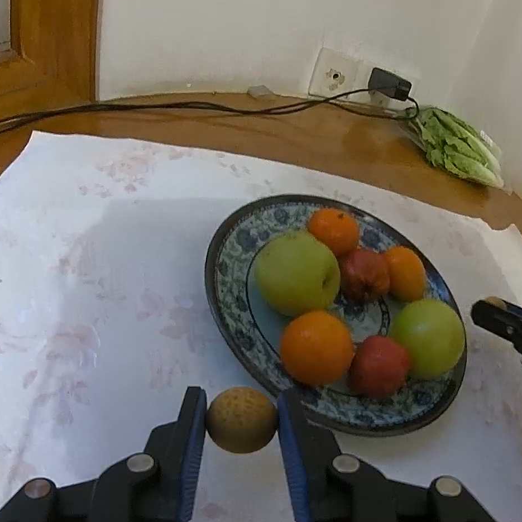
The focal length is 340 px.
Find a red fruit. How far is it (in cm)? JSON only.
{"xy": [378, 373], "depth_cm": 15.1}
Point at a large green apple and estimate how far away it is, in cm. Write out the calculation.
Location: (297, 272)
Opposite edges: (259, 288), (335, 258)
Apparent size = √((335 − 259)² + (288 − 258)²) = 82 px
Real size ≈ 4.2 cm
Depth = focal length × real size / apparent size = 340 × 4.2 / 82 = 17.4 cm
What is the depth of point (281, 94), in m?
0.456
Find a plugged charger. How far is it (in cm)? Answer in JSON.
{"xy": [387, 83], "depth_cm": 43.9}
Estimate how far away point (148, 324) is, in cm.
17.4
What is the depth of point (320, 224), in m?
0.209
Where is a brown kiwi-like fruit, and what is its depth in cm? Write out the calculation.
Location: (241, 418)
Opposite edges: (210, 405), (272, 436)
Apparent size = √((272 − 210)² + (436 − 405)²) = 69 px
Real size ≈ 2.3 cm
Depth = focal length × real size / apparent size = 340 × 2.3 / 69 = 11.3 cm
